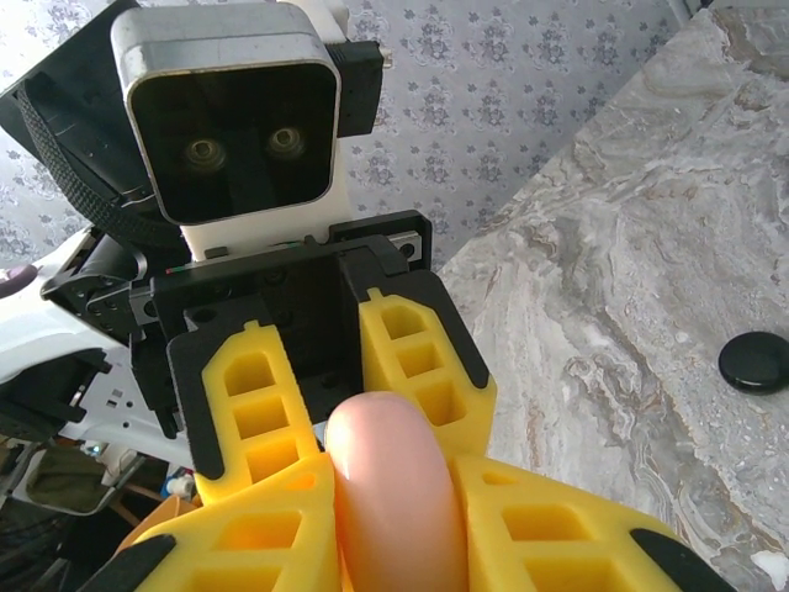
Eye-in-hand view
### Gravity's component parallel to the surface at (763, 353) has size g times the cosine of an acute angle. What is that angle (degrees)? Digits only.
86

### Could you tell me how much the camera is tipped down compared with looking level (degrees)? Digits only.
29

